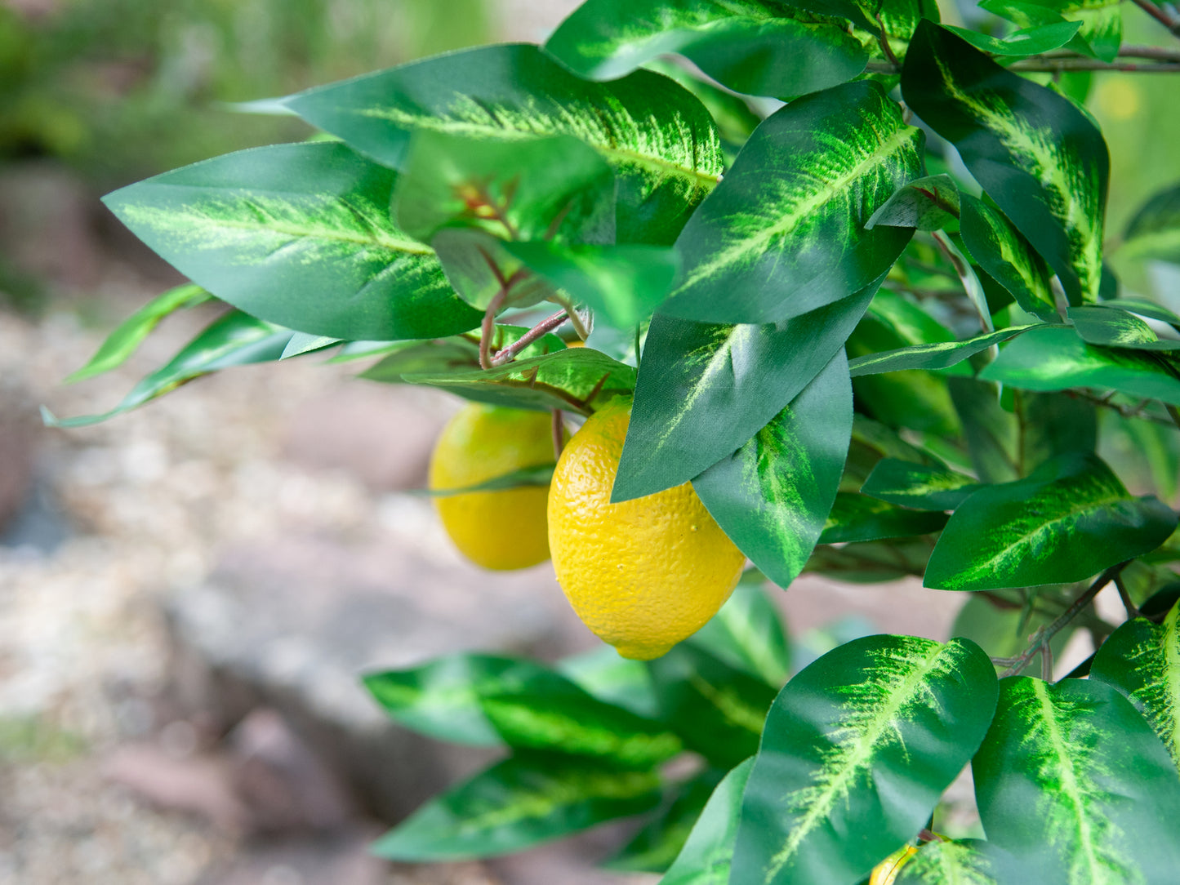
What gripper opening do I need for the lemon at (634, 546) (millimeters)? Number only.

50

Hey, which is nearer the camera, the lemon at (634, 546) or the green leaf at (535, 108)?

green leaf

